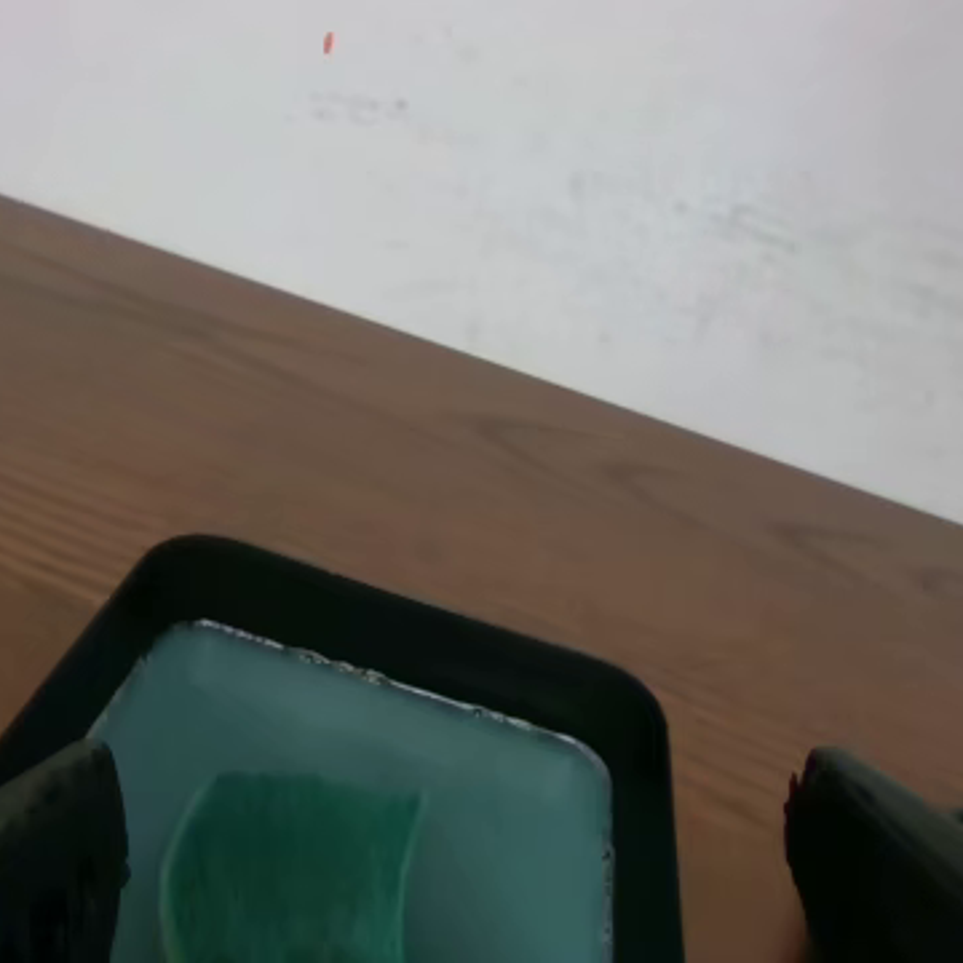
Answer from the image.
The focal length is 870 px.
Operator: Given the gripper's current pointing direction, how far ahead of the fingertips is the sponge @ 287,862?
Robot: Estimated 9.1 centimeters.
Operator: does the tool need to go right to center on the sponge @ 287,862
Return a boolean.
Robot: false
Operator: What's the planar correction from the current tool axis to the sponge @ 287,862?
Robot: Shift 4.5 centimeters to the left and 12.0 centimeters down.
